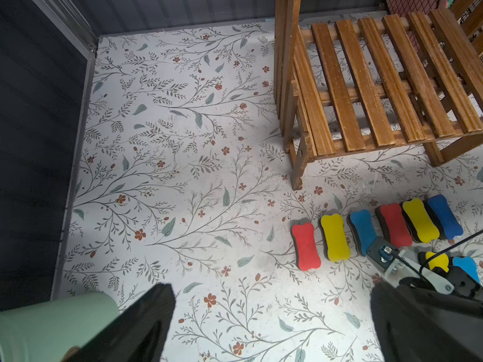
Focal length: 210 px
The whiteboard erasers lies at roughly 13.8 in from the camera.
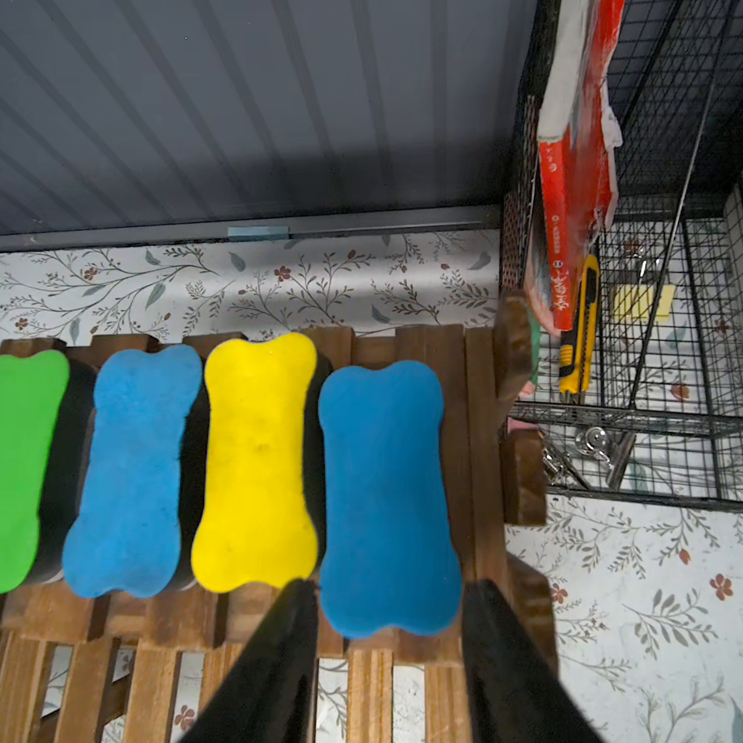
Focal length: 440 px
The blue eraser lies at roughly 5.0 in from the camera.
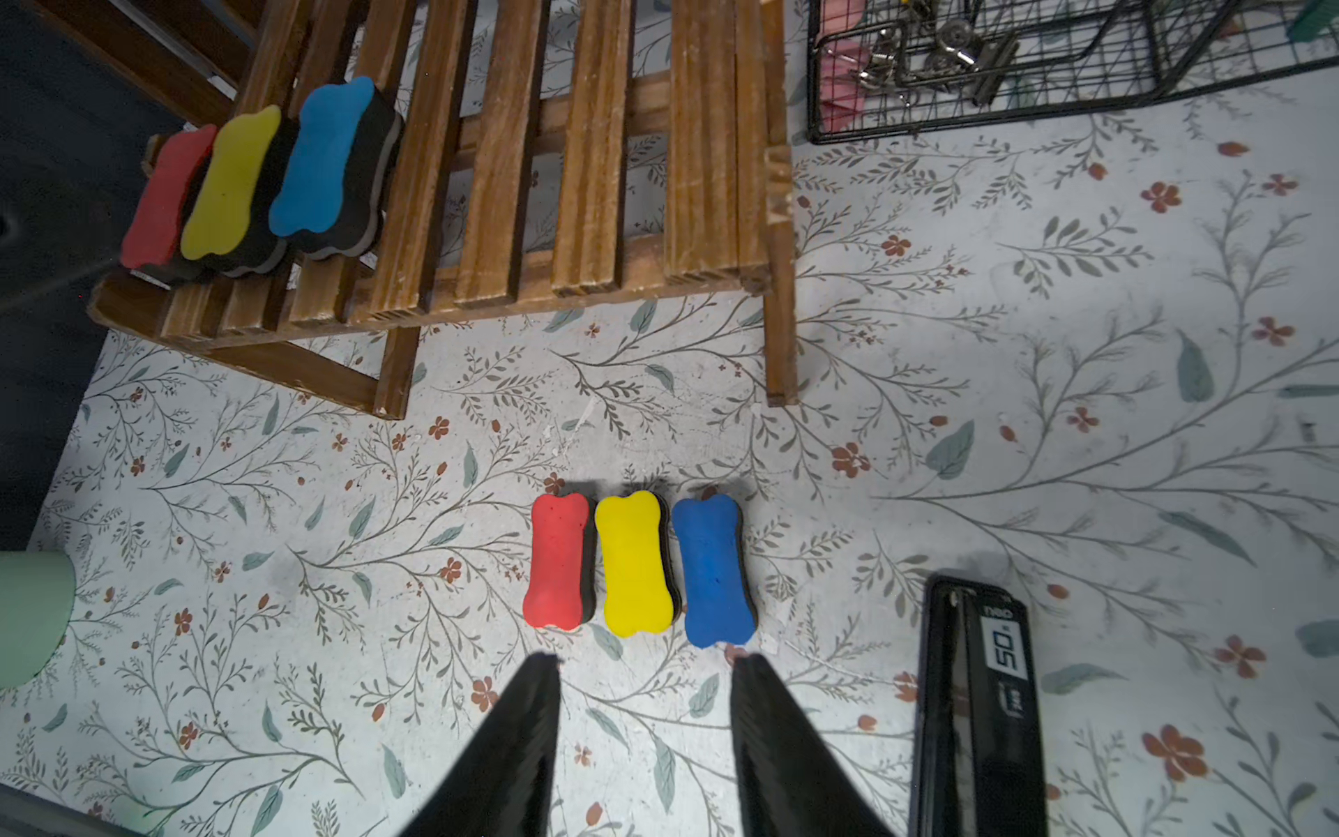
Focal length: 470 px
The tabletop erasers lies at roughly 10.3 in from the camera.
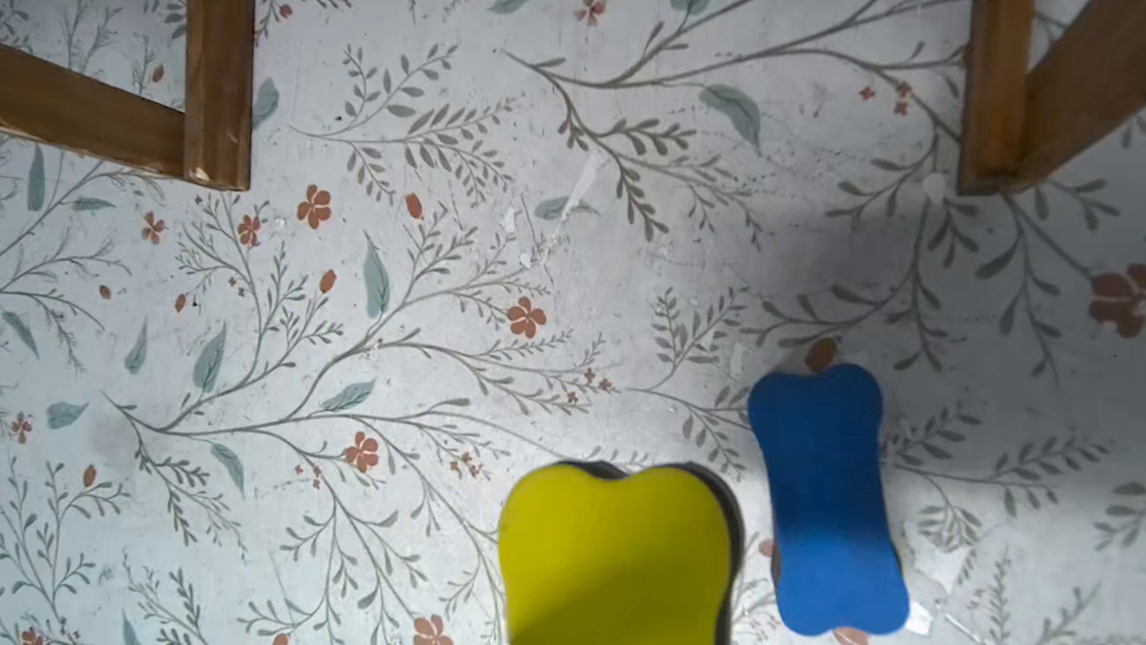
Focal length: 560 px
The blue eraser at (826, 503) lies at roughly 6.1 in from the camera.
